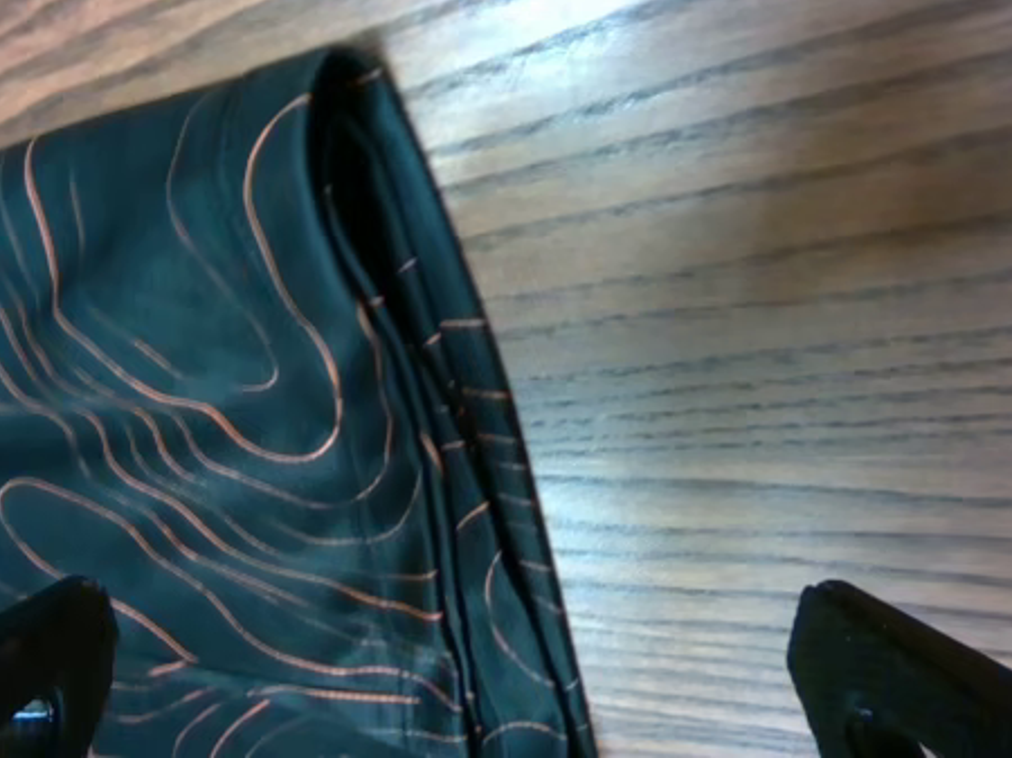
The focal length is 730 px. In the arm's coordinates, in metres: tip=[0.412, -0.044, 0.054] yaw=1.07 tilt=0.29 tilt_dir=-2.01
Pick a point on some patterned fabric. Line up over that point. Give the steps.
Patterned fabric: pixel (122, 367)
Where the gripper would land: (539, 402)
Offset right in the image ≈ -0.099 m
Offset up in the image ≈ -0.005 m, after correcting for the viewing angle (in raw pixels, the point is above the landing spot)
Image right, in the arm's axes = (cos(yaw), sin(yaw)) = (cos(1.07), sin(1.07)) = (0.480, 0.877)
Image up, in the arm's axes = (-sin(yaw), cos(yaw)) = (-0.877, 0.480)
Move = offset right × image right + offset up × image up = -0.099 × (0.480, 0.877) + (-0.005) × (-0.877, 0.480) = (-0.043, -0.089) m
Goal = tip + move = (0.412, -0.044) + (-0.043, -0.089) = (0.369, -0.133) m
Length of the move = √((-0.043)² + (-0.089)²) = 0.099 m
Lined up to begin with (within 0.02 m)? 0.099 ≥ 0.02, so no
